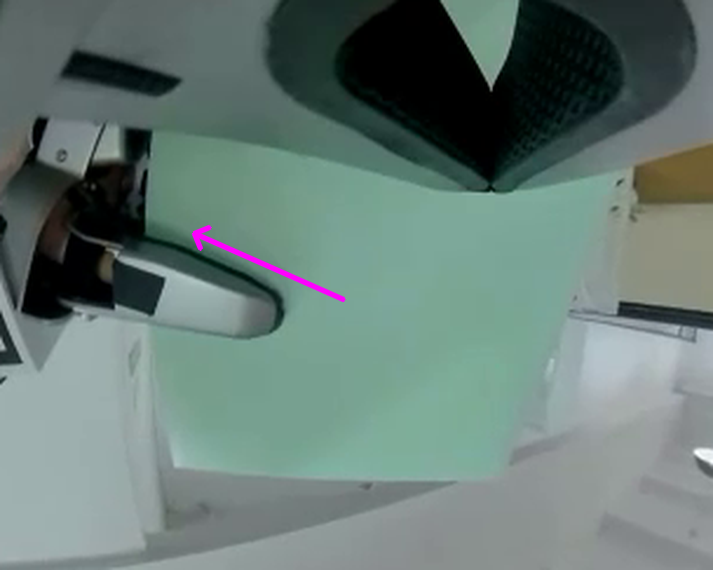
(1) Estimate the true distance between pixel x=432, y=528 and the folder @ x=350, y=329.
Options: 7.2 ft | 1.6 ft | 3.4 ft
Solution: 7.2 ft
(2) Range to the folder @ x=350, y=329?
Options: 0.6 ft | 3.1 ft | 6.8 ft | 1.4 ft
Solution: 0.6 ft
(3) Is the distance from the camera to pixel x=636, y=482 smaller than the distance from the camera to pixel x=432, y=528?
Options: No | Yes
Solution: No
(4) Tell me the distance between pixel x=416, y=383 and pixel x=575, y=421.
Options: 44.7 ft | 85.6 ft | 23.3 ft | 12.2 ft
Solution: 12.2 ft
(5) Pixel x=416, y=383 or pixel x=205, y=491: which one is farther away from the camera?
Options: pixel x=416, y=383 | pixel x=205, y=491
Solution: pixel x=205, y=491
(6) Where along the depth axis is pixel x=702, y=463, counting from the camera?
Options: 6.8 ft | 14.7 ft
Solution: 6.8 ft
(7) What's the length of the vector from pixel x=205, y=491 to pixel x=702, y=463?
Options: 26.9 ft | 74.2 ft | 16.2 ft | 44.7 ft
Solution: 16.2 ft
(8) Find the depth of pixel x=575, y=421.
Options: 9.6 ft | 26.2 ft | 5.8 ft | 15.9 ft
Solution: 9.6 ft
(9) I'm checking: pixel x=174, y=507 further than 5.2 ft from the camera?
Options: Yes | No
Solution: Yes
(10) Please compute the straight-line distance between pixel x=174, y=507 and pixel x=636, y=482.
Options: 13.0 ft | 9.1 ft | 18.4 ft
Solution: 18.4 ft
